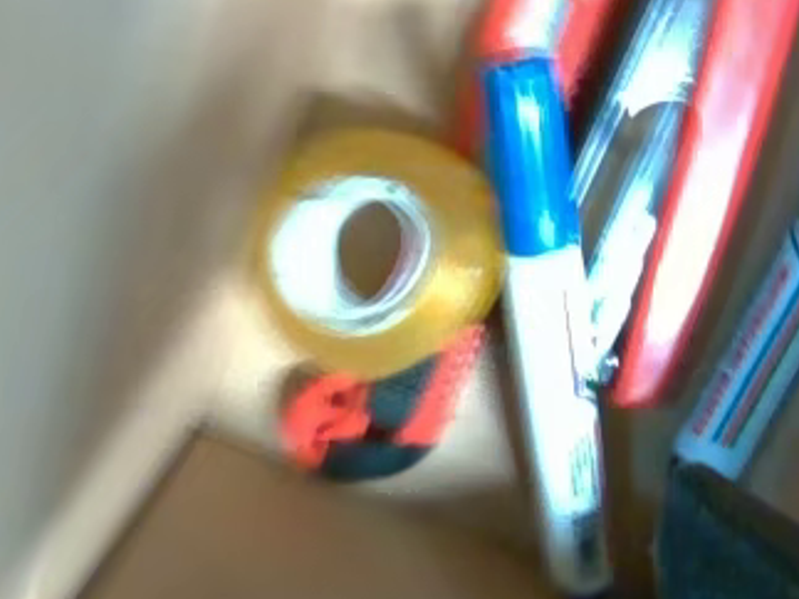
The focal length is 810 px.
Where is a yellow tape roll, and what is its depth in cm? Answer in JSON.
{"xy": [359, 169], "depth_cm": 17.7}
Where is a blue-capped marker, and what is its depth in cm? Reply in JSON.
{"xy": [547, 298], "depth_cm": 17.8}
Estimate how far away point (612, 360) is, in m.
0.189
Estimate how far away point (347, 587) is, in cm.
18.7
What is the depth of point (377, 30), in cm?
19.3
